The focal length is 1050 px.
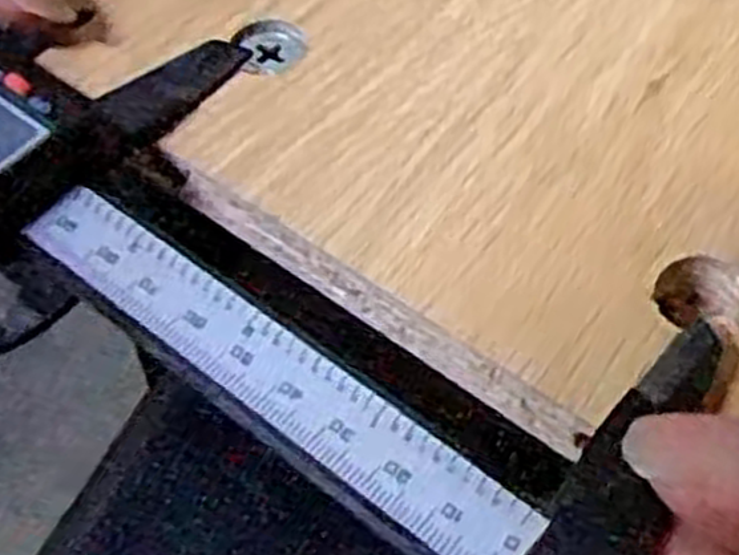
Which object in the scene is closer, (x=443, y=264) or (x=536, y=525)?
(x=536, y=525)

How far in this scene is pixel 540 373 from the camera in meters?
0.15

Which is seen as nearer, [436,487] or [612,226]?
[436,487]

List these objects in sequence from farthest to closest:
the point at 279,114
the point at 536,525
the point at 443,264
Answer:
the point at 279,114 → the point at 443,264 → the point at 536,525

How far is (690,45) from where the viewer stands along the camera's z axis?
19.1 centimetres

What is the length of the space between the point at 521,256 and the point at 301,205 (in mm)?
38

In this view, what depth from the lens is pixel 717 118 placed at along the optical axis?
7.09 inches

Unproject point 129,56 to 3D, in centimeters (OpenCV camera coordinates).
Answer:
(-4.5, -4.2, 20.2)

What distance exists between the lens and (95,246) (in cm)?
17.0

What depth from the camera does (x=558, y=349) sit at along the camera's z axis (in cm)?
15.6

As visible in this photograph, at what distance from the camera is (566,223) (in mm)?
170

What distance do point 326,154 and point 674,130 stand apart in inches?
2.36

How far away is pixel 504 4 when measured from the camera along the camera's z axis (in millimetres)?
201

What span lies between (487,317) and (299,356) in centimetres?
2.9

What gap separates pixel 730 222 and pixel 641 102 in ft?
0.10

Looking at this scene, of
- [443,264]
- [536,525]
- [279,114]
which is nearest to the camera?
[536,525]

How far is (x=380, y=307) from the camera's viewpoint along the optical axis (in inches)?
6.71

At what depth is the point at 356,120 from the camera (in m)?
0.19

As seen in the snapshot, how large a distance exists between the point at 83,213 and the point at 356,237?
4.5cm

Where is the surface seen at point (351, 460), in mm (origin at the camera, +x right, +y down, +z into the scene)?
(-2, 25, 144)

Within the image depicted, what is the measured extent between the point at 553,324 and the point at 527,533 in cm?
3.6

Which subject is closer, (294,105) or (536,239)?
(536,239)

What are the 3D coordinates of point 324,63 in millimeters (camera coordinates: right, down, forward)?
(-8, -39, 195)
